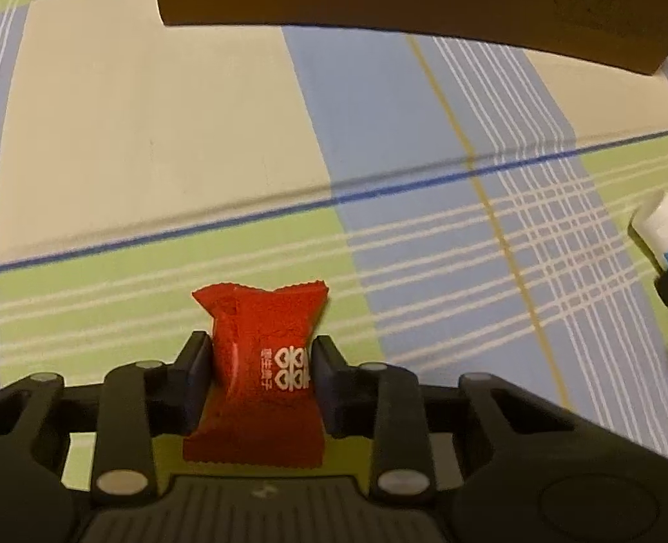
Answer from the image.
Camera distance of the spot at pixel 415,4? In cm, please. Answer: 22.3 cm
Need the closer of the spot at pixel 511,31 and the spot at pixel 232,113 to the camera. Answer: the spot at pixel 232,113
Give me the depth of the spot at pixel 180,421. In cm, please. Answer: 10.2 cm
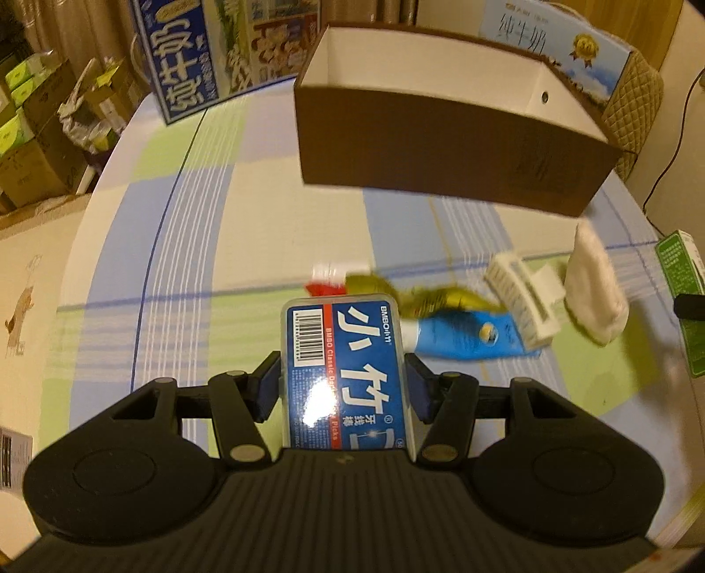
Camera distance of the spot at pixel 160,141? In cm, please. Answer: 38.9 cm
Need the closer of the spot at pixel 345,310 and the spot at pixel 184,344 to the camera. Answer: the spot at pixel 345,310
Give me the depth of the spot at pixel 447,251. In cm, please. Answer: 30.3 cm
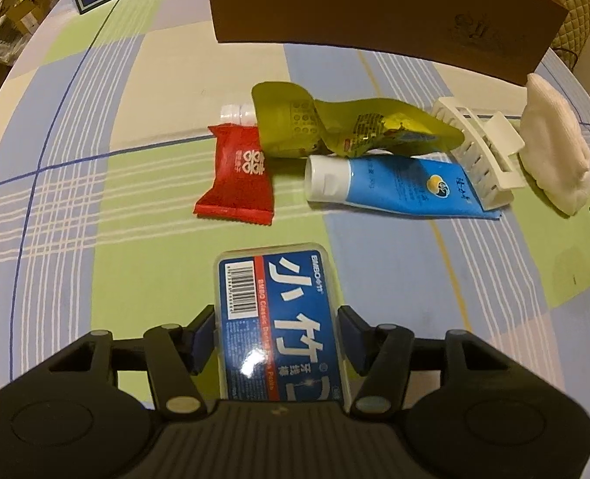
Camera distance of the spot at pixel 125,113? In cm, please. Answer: 22.6 cm
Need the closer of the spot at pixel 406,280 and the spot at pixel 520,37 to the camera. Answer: the spot at pixel 406,280
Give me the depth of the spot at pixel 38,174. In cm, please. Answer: 20.2 cm
